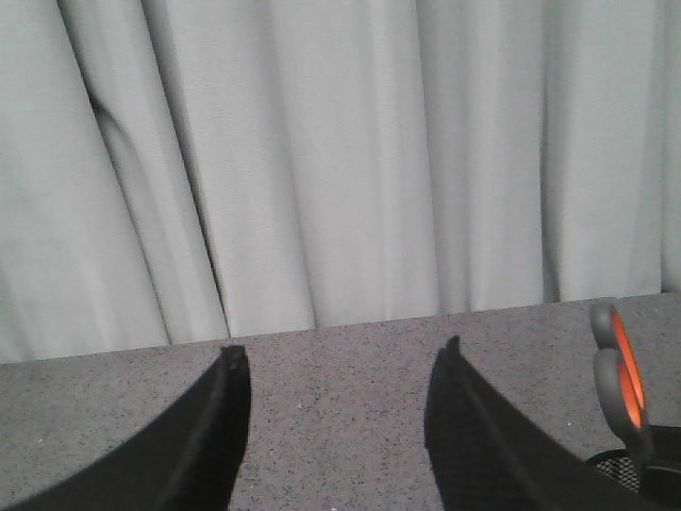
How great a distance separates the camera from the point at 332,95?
57.7 cm

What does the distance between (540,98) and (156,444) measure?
0.60 meters

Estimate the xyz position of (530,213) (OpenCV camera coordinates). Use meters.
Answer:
(0.226, -0.025, 0.630)

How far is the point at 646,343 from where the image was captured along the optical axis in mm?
582

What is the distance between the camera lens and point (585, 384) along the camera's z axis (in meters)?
0.53

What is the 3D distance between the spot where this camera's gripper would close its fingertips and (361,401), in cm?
43.5

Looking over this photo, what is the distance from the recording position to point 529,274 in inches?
25.90

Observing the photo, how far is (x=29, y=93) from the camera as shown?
1.705 ft

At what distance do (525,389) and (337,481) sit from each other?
21.2 centimetres

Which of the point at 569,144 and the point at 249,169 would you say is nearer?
the point at 249,169

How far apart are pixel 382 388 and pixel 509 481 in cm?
49.2

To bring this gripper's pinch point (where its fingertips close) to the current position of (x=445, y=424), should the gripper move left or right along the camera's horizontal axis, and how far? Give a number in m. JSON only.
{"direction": "right", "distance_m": 0.020}

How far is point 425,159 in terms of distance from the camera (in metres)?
0.58

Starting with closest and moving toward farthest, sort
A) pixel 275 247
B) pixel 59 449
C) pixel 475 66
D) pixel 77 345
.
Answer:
1. pixel 59 449
2. pixel 475 66
3. pixel 275 247
4. pixel 77 345

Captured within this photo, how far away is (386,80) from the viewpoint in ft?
1.74

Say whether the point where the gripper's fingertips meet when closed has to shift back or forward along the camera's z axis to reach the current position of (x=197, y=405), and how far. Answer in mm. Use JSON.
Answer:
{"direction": "back", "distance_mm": 31}

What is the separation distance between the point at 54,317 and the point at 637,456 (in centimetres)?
61.1

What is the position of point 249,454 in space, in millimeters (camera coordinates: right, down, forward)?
(-83, 199, 478)

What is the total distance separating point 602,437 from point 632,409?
23.1 cm

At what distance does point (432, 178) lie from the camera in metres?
0.62

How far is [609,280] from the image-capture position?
662 millimetres

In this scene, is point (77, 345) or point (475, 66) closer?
point (475, 66)

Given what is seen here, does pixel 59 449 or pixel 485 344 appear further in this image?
pixel 485 344

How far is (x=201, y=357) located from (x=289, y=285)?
131 mm

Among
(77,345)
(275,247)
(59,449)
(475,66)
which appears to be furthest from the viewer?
(77,345)

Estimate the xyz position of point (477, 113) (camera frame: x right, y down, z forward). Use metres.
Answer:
(0.149, -0.133, 0.578)

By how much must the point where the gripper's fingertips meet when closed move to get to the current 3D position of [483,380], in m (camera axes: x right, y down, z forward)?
(0.027, -0.006, -0.018)
